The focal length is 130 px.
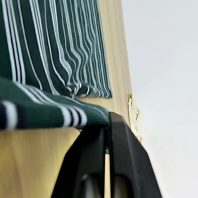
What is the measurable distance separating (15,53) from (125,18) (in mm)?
694

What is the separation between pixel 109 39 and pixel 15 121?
375 millimetres

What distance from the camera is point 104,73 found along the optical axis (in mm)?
323

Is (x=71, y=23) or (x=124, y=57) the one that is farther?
(x=124, y=57)

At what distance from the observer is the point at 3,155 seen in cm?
9.7

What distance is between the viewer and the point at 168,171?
666mm

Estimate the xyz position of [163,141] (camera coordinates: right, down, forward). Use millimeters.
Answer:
(321, 213, 659)

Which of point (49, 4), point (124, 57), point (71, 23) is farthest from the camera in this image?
point (124, 57)

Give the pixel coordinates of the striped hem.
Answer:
[32, 111]

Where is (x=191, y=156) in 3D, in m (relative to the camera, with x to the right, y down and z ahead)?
(0.435, 0.272, 0.621)

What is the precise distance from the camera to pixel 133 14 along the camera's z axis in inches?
25.91

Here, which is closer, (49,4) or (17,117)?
(17,117)

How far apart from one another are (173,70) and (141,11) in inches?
12.52

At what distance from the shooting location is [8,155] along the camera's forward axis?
9.9 cm

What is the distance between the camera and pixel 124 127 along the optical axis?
7.3cm

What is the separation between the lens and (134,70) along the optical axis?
67.9cm

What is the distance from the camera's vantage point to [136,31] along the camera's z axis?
65.8cm

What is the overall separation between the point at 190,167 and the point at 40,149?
0.769 metres
